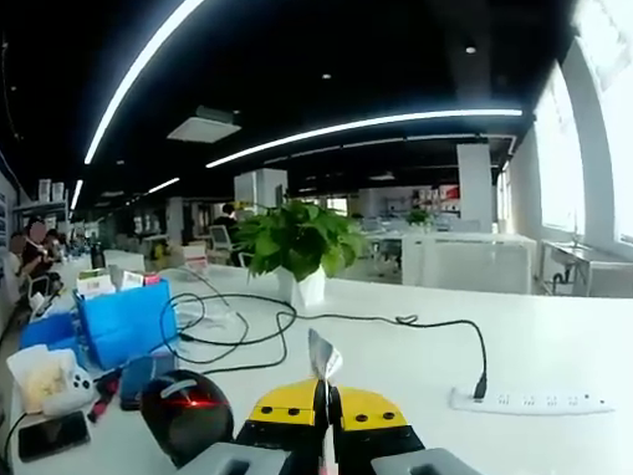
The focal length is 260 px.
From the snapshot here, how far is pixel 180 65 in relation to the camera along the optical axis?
2.14 meters

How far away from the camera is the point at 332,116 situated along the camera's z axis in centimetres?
387.3

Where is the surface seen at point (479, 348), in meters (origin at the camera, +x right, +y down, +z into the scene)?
(0.321, 0.218, 0.415)

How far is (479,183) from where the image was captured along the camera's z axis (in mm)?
4299

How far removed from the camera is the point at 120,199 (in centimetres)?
480.7

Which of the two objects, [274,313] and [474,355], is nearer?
[474,355]

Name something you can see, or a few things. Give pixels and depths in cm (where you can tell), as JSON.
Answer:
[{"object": "pouch", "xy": [322, 359]}, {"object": "scanner", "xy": [180, 412], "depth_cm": 16.4}]

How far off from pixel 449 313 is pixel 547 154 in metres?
3.52

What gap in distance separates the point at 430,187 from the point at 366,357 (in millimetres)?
5217

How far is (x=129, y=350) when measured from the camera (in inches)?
15.82

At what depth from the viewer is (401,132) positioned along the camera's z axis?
14.622 feet

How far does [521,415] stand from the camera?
208 mm

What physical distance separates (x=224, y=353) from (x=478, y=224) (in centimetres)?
493.8

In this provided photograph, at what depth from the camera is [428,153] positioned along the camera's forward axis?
195.19 inches

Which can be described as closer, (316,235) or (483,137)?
(316,235)

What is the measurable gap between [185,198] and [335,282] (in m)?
5.12

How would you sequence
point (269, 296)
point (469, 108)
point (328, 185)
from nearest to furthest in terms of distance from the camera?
point (269, 296)
point (469, 108)
point (328, 185)

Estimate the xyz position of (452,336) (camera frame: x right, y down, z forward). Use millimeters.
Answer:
(291, 212, 486)
